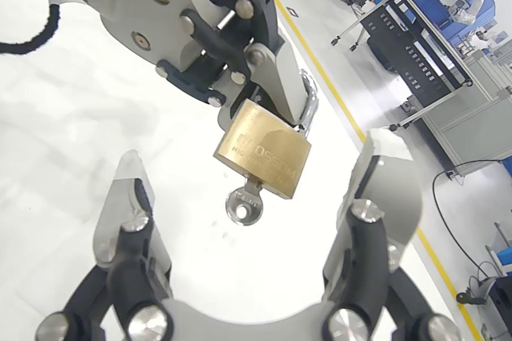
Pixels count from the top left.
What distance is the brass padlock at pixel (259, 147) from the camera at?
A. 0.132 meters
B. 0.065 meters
A. 0.132 meters
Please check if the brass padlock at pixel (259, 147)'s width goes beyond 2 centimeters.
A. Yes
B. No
A. Yes
